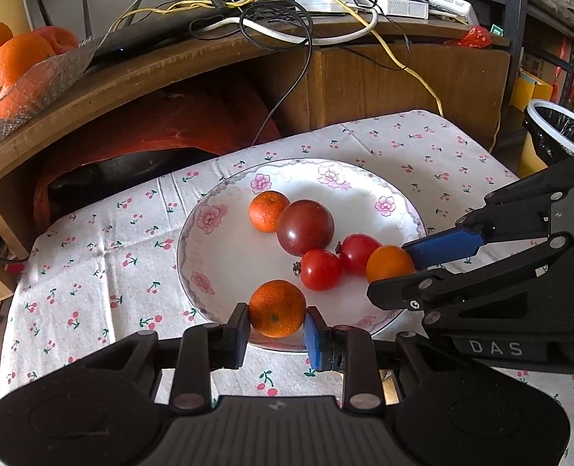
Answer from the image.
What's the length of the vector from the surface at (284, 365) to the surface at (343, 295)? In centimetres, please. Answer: 6.3 centimetres
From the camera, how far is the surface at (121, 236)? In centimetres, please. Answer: 26.4 centimetres
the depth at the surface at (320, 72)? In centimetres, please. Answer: 31.1 centimetres
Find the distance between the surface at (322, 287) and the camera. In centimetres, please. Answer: 19.8 centimetres
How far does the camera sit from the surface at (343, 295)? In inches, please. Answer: 8.0 inches
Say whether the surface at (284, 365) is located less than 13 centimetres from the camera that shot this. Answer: No
